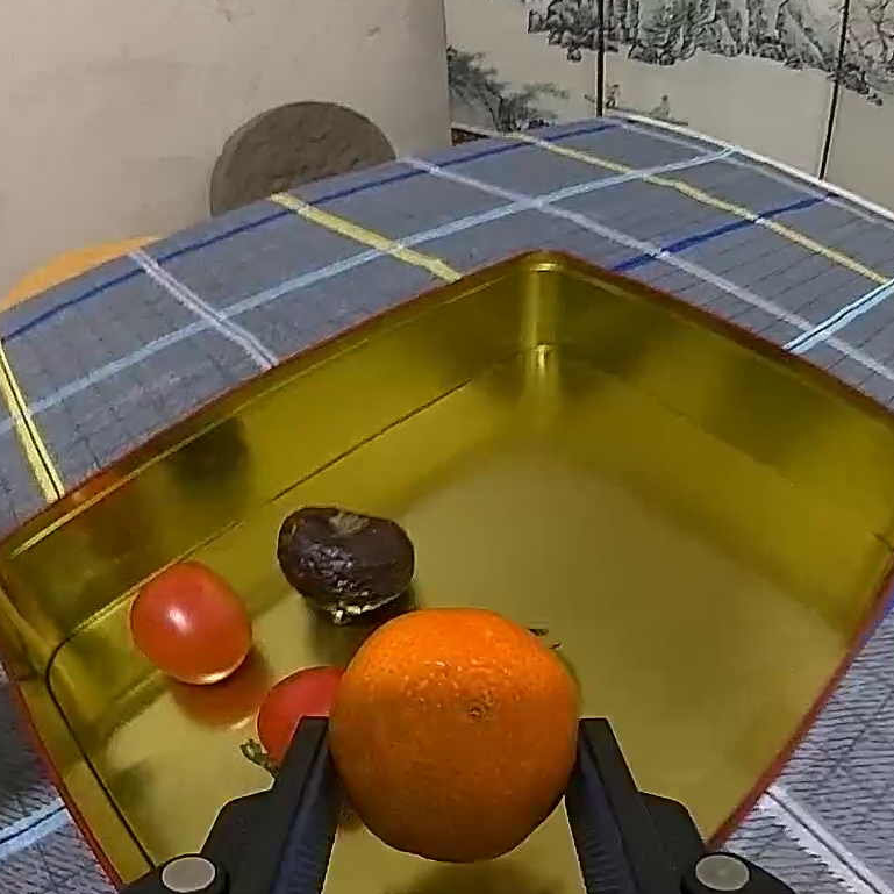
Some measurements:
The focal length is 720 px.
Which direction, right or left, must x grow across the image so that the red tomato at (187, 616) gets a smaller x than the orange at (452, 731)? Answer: right
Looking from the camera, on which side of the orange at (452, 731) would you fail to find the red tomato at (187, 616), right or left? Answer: right
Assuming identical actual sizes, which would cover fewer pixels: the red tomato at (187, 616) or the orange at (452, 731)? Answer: the red tomato
